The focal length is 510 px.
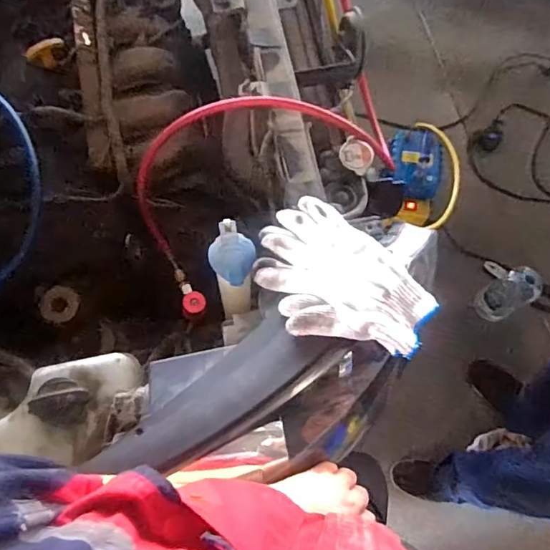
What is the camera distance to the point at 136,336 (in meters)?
0.783

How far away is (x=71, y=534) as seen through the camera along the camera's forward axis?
228mm

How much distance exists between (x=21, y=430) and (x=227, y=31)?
2.034 ft

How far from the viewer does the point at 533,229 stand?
1759mm

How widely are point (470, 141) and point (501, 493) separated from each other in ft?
3.650

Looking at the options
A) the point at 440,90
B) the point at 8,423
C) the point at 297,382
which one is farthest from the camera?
the point at 440,90

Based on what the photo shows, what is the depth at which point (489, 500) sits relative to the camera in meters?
1.141

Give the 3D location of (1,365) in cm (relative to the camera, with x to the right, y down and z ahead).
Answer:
(-40.5, 13.5, 72.7)

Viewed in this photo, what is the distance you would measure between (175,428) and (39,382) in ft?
0.728

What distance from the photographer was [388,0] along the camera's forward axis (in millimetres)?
2221

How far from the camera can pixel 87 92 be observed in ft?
2.512

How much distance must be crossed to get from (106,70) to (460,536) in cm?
131.1

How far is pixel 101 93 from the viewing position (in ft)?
2.475

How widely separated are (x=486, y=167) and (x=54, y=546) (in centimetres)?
179.7

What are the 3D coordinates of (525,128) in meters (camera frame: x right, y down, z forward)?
(0.783, -0.452, 1.704)

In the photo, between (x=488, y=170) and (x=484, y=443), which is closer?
(x=484, y=443)

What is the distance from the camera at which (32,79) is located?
727 millimetres

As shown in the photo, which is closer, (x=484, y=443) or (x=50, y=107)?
(x=50, y=107)

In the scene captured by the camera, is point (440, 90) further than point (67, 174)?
Yes

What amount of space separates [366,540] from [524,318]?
59.37 inches

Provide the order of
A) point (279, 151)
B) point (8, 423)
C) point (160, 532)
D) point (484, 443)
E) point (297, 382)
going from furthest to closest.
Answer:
point (484, 443)
point (279, 151)
point (8, 423)
point (297, 382)
point (160, 532)

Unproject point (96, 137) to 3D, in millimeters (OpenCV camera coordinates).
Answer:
(-256, -192, 735)

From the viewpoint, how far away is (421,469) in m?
1.353
